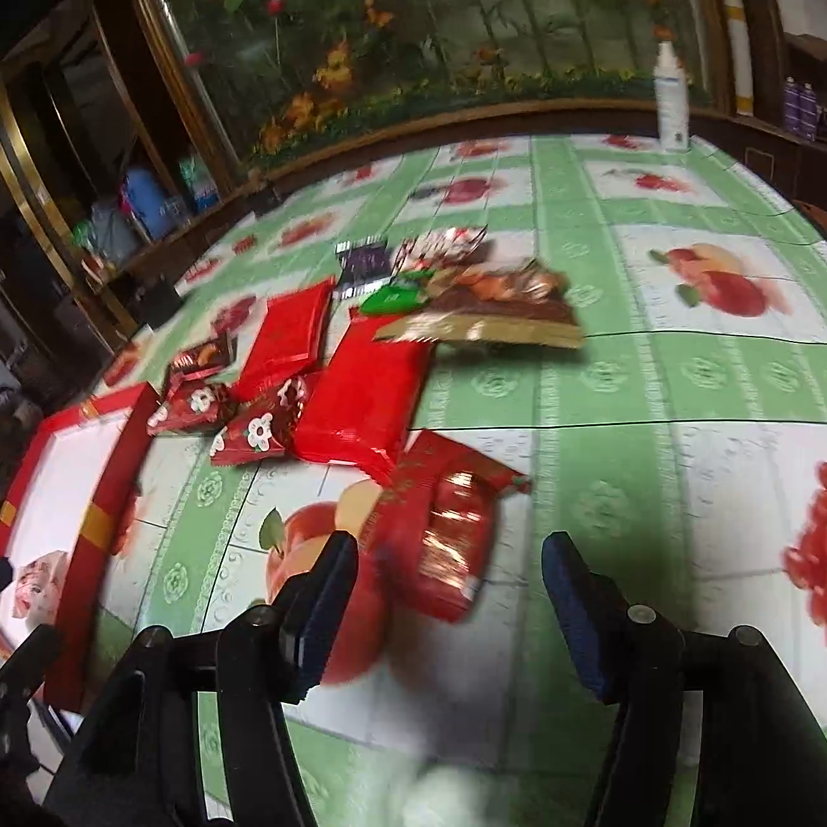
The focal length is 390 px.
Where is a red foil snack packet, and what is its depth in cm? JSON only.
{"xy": [431, 529], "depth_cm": 13.4}
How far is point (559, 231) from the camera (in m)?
0.26
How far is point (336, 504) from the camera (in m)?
0.17
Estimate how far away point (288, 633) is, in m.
0.07
